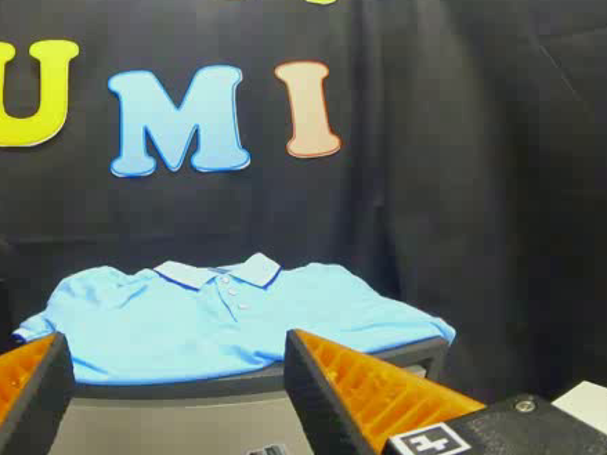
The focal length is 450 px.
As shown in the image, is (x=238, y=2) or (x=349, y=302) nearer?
(x=349, y=302)

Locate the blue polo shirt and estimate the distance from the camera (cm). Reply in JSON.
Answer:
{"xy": [230, 321], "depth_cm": 42.9}

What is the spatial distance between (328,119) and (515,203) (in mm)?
576

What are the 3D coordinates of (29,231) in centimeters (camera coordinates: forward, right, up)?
(95.8, -65.5, -3.3)

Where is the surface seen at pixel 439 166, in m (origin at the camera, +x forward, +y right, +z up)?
(1.112, 0.350, 0.161)

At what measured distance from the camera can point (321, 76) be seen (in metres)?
1.211

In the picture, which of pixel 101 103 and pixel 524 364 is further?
pixel 101 103

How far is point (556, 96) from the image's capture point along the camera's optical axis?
0.817 meters

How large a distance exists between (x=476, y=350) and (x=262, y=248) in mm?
636

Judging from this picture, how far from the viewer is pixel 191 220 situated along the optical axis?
3.667ft

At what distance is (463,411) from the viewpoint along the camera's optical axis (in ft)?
0.351

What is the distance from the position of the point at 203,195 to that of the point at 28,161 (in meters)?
0.457

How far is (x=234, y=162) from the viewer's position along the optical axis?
44.47 inches

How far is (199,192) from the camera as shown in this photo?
111.6cm

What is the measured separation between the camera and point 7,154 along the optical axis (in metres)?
0.914

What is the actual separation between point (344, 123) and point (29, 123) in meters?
0.847

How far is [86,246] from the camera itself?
1025 millimetres

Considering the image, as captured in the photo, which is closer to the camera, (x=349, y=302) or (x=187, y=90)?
(x=349, y=302)
